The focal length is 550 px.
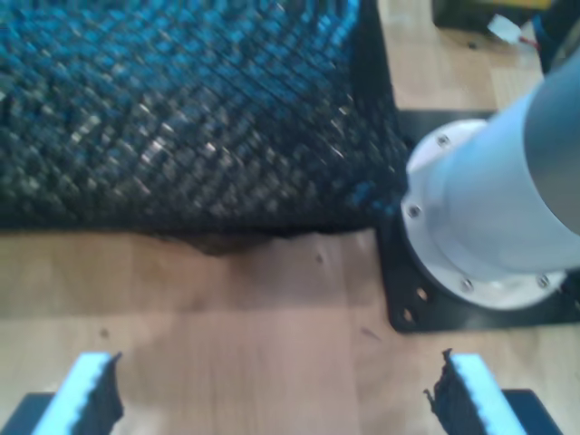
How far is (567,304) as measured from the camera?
0.352 meters

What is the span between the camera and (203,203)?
241 mm

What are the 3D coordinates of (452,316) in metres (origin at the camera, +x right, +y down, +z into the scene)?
(0.101, 0.059, 0.347)

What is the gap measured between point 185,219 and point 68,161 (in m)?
0.053

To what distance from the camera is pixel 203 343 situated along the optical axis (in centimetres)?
31.9

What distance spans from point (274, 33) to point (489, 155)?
0.129 meters

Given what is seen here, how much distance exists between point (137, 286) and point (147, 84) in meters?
0.125

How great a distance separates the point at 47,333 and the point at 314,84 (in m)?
0.195

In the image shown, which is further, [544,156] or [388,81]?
[388,81]

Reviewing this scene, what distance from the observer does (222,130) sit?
0.246 metres

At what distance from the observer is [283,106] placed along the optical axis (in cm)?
25.5

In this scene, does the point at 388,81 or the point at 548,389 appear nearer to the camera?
the point at 388,81

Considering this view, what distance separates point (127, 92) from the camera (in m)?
0.243

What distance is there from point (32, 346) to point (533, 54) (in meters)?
0.390

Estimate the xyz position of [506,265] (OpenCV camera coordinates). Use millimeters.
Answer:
(112, 22, 289)

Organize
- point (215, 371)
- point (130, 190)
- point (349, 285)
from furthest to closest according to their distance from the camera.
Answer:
point (349, 285) > point (215, 371) > point (130, 190)

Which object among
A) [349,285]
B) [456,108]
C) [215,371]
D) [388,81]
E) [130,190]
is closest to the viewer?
[130,190]

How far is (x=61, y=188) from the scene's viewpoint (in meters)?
0.230

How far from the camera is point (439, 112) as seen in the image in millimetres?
382

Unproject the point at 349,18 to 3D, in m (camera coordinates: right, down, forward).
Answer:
(0.030, -0.103, 0.283)

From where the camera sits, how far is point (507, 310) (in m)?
0.340

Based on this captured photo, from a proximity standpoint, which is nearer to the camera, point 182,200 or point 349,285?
point 182,200

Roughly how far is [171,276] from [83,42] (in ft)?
0.451
